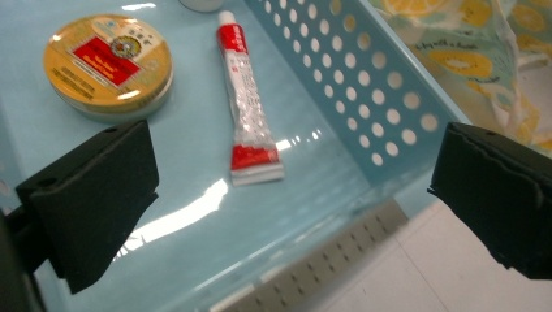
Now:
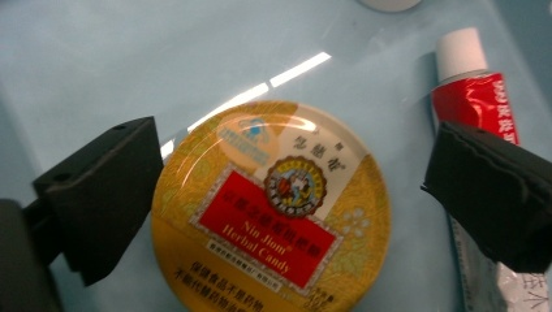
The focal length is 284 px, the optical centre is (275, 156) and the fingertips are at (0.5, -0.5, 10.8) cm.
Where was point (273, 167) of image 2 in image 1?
[116, 38]
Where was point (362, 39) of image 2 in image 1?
[186, 20]
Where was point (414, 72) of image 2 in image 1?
[213, 35]
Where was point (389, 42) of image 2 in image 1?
[200, 23]
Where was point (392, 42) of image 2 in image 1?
[202, 23]
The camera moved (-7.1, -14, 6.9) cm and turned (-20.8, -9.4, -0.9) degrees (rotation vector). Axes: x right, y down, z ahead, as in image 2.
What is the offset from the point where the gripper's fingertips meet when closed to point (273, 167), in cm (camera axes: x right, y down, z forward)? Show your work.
In image 1: (116, 38)
Lens distortion: small
With the camera's turn undone = (116, 38) rotated by (20.8, 9.4, 0.9) degrees = (145, -96)
Disparity in y = -96 − 167 = -263 px
Pixels from centre = -96 − 156 = -252 px
Depth = (focal length × move down − pixels from centre × move ahead) ÷ disparity = (284 × (-14) − (-252) × 6.9) ÷ (-263) = (-3976 − (-1738.8)) ÷ (-263) = -2237.2 ÷ (-263) = 8.5 cm
Right of the camera = (x − centre x) × depth ÷ focal length = (273 − 275) × 8.5 ÷ 284 = -0.1 cm
Down from the camera = (y − centre y) × depth ÷ focal length = (167 − 156) × 8.5 ÷ 284 = 0.3 cm
Offset = (right, down, depth) − fingertips = (-0.1, 0.3, 8.5) − (0.5, -0.5, 10.8) = (-0.6, 0.8, -2.3) cm
Would the fingertips close on that exact spot? yes
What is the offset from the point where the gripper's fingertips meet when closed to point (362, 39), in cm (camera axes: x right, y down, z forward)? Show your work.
In image 1: (186, 20)
Lens distortion: small
With the camera's turn undone = (186, 20) rotated by (20.8, 9.4, 0.9) degrees = (221, -133)
Disparity in y = -133 − 39 = -172 px
Pixels from centre = -133 − 156 = -289 px
Depth = (focal length × move down − pixels from centre × move ahead) ÷ disparity = (284 × (-14) − (-289) × 6.9) ÷ (-172) = (-3976 − (-1994.1)) ÷ (-172) = -1981.9 ÷ (-172) = 11.5 cm
Right of the camera = (x − centre x) × depth ÷ focal length = (362 − 275) × 11.5 ÷ 284 = 3.5 cm
Down from the camera = (y − centre y) × depth ÷ focal length = (39 − 156) × 11.5 ÷ 284 = -4.7 cm
Offset = (right, down, depth) − fingertips = (3.5, -4.7, 11.5) − (0.5, -0.5, 10.8) = (3.0, -4.2, 0.7) cm
Would the fingertips close on that exact spot? no
